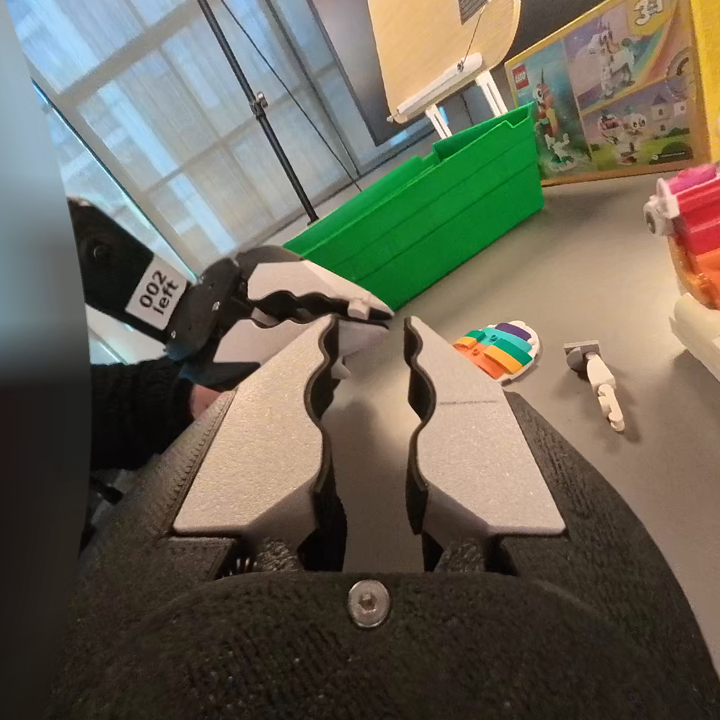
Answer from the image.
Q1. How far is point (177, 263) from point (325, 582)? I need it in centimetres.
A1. 323.4 centimetres

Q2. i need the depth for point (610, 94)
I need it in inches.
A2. 12.2 inches

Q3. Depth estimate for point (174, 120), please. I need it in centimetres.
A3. 246.5 centimetres

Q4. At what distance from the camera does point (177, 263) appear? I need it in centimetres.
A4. 285.1 centimetres

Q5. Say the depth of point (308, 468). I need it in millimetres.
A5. 75 millimetres

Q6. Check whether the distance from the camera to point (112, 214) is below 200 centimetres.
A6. nope

